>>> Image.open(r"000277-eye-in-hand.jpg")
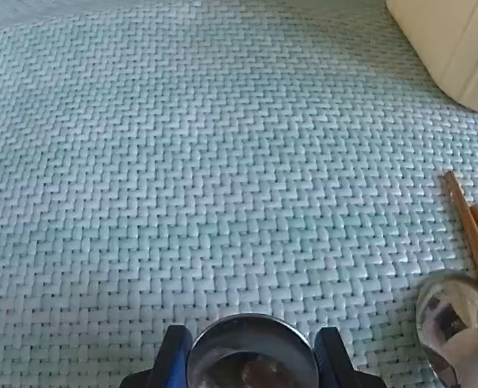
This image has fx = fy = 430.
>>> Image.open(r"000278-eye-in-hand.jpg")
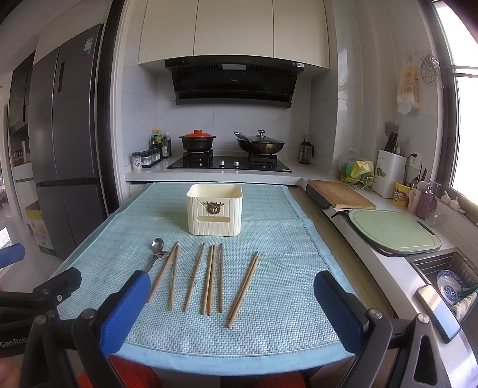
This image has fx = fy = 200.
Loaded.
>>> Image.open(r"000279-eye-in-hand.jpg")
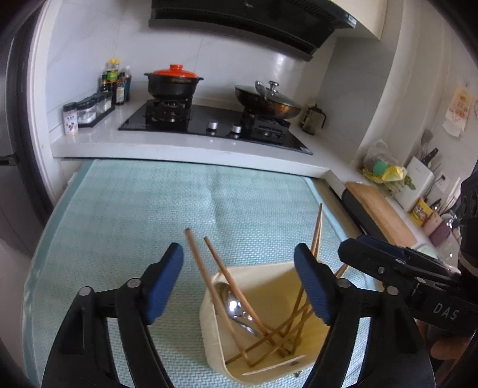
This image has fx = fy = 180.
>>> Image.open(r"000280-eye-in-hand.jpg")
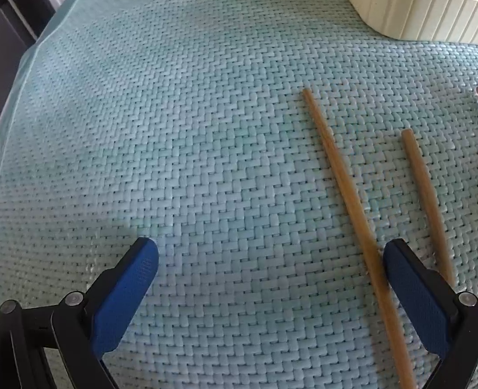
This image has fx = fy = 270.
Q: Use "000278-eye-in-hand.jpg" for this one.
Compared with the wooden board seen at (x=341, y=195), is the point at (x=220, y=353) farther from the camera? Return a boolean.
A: false
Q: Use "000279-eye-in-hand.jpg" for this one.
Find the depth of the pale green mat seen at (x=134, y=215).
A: approximately 0.348 metres
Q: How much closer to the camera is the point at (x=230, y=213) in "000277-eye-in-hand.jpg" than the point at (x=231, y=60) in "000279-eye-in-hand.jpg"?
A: 0.630 metres
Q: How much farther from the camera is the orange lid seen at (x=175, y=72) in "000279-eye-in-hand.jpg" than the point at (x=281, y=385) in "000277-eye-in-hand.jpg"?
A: 0.461 metres
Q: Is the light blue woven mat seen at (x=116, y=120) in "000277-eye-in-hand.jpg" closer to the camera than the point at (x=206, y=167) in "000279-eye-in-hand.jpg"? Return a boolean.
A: true
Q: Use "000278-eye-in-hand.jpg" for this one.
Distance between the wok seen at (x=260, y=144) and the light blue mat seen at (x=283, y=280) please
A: approximately 0.920 metres
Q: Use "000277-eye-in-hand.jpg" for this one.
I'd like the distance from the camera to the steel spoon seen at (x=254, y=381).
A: approximately 0.093 metres
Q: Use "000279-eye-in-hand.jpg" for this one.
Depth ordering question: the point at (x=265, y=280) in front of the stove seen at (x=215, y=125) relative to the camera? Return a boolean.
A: true
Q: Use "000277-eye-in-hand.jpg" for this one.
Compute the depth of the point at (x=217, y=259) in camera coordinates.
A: approximately 0.157 metres
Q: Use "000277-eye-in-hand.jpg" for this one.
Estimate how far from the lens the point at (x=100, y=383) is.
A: approximately 0.128 metres
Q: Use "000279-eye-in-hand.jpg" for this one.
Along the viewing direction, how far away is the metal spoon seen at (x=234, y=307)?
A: approximately 0.182 metres
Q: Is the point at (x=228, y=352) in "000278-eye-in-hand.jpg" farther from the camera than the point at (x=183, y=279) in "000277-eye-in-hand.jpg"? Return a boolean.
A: true
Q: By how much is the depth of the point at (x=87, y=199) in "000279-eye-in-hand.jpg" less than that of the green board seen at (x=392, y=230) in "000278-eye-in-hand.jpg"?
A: 0.174 metres
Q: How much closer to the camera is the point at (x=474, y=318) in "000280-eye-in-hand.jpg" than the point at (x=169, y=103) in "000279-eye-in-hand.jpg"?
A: 0.579 metres
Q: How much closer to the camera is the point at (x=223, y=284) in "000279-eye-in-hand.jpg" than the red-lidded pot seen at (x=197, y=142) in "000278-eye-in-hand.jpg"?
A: 1.060 metres
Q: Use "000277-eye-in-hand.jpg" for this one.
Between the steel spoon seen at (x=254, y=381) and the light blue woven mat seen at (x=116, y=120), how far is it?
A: approximately 0.144 metres
